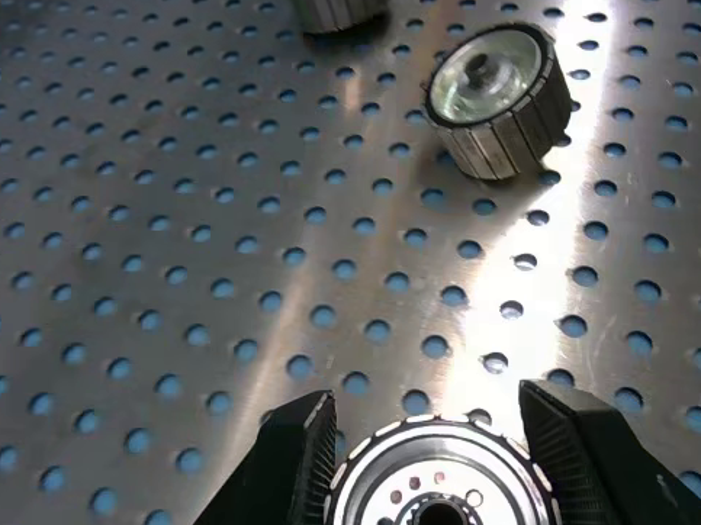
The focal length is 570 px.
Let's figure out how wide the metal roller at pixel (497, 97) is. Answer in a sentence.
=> The metal roller at pixel (497, 97) measures 3.8 cm across.
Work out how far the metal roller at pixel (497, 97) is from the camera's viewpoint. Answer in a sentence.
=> The distance between the lens and the metal roller at pixel (497, 97) is 15.8 cm.
